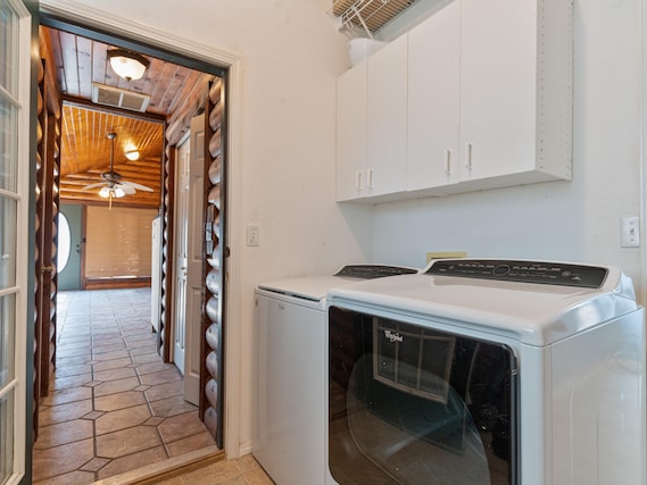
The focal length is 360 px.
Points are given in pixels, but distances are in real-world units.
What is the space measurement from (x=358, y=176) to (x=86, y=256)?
932 centimetres

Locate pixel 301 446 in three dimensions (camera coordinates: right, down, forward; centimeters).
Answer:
(-9, 85, 149)

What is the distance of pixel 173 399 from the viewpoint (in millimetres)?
2635

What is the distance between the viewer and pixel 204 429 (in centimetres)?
221

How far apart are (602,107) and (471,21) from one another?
63cm

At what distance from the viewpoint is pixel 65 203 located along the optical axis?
8.71m

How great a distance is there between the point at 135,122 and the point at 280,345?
4.00 metres

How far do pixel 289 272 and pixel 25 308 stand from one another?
45.3 inches

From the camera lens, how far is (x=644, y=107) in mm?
1248

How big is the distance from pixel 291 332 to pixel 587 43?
1.71 meters

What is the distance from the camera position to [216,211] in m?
2.10

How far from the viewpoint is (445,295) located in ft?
3.47

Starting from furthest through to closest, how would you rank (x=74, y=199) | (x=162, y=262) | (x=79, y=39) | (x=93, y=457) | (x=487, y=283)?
(x=74, y=199) > (x=162, y=262) > (x=79, y=39) > (x=93, y=457) > (x=487, y=283)

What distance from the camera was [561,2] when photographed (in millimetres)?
1378

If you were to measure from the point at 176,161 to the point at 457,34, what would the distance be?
2662 millimetres

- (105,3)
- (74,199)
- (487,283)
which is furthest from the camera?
(74,199)

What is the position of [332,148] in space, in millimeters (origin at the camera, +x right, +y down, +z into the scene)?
(60, -592, 2243)

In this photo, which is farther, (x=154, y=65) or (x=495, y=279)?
(x=154, y=65)

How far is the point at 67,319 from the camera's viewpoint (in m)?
5.40

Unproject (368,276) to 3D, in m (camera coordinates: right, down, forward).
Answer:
(0.24, 0.18, 1.89)

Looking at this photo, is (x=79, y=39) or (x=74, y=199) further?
(x=74, y=199)

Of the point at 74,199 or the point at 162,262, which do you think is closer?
the point at 162,262

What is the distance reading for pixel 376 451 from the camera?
44.7 inches
